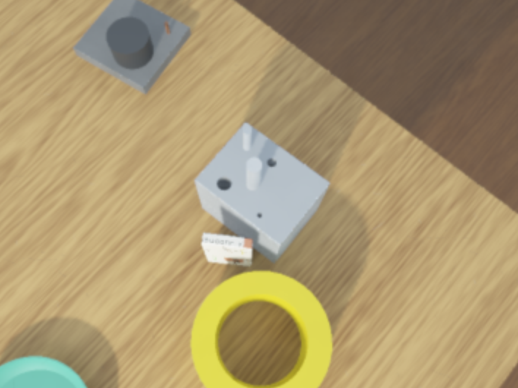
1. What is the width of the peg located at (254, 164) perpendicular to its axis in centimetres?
approx. 1.2 cm
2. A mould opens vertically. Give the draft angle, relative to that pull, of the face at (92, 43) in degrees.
approx. 90°
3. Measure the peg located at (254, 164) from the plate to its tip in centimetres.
approx. 3.9 cm
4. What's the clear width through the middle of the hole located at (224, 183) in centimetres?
approx. 1.3 cm
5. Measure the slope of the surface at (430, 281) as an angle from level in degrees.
approx. 0°
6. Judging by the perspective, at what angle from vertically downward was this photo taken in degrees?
approx. 20°
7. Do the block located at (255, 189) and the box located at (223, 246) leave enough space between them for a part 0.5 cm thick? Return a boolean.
true
